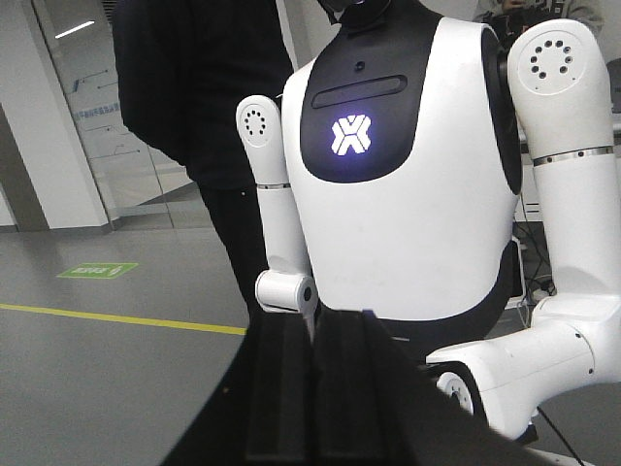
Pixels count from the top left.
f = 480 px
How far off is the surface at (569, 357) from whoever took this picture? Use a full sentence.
The distance between the camera and the surface at (569, 357) comes out to 474 mm.
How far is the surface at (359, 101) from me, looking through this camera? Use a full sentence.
Along the camera's viewing axis, the surface at (359, 101) is 584 mm out.
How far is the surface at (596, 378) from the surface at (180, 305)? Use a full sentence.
Between the surface at (596, 378) and the surface at (180, 305), the distance is 2799 mm.
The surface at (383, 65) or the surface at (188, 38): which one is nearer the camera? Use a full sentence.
Checking the surface at (383, 65) against the surface at (188, 38), the one with less depth is the surface at (383, 65).
